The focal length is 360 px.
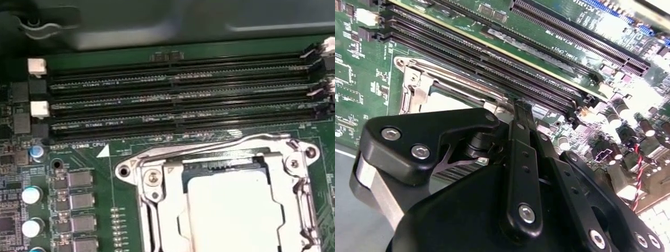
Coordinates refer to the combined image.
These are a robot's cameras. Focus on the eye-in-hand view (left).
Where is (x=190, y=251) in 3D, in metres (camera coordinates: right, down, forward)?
(0.010, 0.058, 0.161)

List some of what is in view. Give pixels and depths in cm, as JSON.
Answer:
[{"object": "cpu cover", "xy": [150, 227], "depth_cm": 16.2}]

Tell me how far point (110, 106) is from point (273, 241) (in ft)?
0.326

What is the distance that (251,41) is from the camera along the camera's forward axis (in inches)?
7.67

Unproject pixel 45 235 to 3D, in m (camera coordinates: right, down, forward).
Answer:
(-0.057, 0.051, 0.157)

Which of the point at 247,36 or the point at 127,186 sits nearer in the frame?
the point at 127,186

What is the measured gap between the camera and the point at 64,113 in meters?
0.167

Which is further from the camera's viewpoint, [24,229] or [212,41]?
[212,41]

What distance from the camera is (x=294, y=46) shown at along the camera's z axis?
19.7 centimetres

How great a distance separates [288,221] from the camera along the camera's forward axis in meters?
0.171

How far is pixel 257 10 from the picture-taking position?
0.174m

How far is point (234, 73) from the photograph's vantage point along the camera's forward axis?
188 mm

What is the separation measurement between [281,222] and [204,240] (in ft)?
0.124

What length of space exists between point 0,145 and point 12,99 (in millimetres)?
23

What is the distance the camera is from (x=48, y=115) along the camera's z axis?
0.510 feet

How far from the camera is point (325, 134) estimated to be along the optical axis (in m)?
0.191

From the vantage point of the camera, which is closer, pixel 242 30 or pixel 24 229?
pixel 24 229

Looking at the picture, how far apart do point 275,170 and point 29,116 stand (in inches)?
4.71
